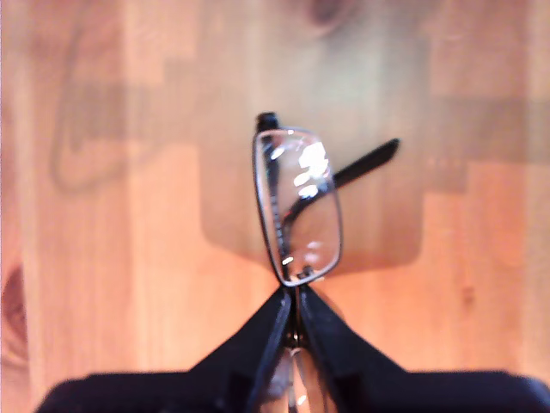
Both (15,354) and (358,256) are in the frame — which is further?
(15,354)

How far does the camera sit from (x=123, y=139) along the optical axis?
0.483 feet

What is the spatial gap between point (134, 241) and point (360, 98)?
0.325ft

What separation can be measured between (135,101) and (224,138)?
0.037 m

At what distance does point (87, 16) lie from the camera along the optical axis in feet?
0.477

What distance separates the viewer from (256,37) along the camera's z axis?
13.8 cm

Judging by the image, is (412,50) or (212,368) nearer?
(212,368)

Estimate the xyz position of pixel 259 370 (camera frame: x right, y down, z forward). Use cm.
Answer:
(-0.4, 3.3, 8.0)

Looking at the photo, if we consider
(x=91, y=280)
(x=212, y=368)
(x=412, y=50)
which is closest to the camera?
(x=212, y=368)

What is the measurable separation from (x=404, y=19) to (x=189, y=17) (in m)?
0.075

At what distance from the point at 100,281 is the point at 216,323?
48mm

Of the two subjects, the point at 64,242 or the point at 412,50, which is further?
the point at 64,242

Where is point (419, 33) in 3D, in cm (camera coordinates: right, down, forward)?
(4.7, -6.0, 13.1)

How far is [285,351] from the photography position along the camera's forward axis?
0.369 ft

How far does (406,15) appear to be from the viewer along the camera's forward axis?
13.1 centimetres

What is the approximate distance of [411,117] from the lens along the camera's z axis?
13.3 centimetres

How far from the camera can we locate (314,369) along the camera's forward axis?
97mm

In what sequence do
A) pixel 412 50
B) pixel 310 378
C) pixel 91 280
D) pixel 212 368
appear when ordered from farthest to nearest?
pixel 91 280
pixel 412 50
pixel 310 378
pixel 212 368

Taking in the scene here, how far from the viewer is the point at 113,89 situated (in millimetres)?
146

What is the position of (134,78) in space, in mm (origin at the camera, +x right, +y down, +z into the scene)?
(-54, -49, 145)

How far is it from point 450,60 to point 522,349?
0.333 feet

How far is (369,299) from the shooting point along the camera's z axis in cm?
14.0

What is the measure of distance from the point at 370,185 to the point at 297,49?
54mm
